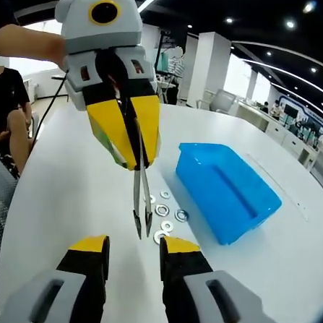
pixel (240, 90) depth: 4720 millimeters
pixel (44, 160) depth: 211 millimeters
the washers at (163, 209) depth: 194 millimeters
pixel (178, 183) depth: 245 millimeters
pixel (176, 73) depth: 2274 millimeters
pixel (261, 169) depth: 377 millimeters
